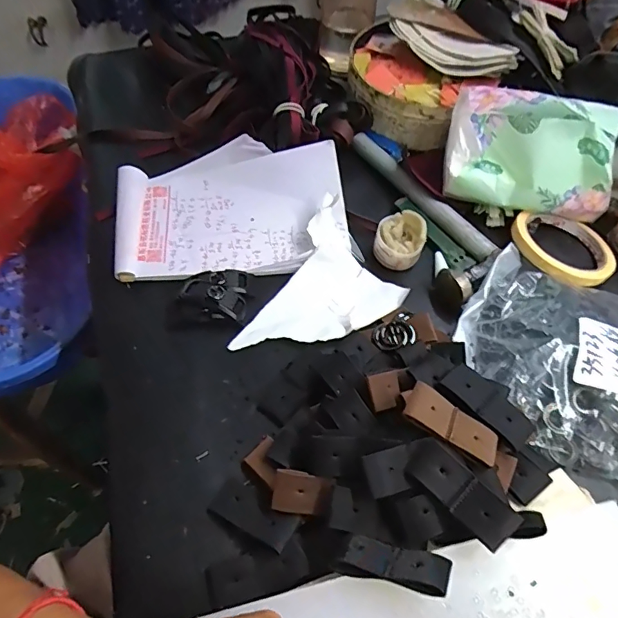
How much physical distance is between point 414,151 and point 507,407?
1.042 ft

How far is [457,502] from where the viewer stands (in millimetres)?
261

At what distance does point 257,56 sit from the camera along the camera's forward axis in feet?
1.710

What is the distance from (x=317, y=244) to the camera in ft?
1.354

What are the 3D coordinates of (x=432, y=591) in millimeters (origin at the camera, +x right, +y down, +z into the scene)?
(63, 144, 231)

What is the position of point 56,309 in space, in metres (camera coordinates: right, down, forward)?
(-0.395, 0.002, 0.702)

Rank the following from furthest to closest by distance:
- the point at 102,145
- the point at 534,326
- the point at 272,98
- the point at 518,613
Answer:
the point at 102,145, the point at 272,98, the point at 534,326, the point at 518,613

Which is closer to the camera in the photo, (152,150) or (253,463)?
(253,463)

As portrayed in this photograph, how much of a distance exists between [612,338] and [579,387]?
4.7cm

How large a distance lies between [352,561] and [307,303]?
206mm

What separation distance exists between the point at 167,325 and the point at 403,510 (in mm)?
242

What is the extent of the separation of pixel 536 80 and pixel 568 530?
0.431 meters

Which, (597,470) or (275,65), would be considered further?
(275,65)

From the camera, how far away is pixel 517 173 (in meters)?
0.421

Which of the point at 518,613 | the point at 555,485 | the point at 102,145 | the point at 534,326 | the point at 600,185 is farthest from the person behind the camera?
the point at 102,145

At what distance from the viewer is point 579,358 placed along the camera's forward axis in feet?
1.089

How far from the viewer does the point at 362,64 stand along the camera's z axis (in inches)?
21.12

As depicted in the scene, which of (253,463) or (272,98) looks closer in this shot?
(253,463)

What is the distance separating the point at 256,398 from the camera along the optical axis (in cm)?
35.7

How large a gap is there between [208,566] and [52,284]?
58.7 centimetres

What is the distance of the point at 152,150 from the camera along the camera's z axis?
521 mm

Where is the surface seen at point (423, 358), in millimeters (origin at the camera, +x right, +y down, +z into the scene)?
(85, 37, 342)

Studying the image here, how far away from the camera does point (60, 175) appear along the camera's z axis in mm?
681
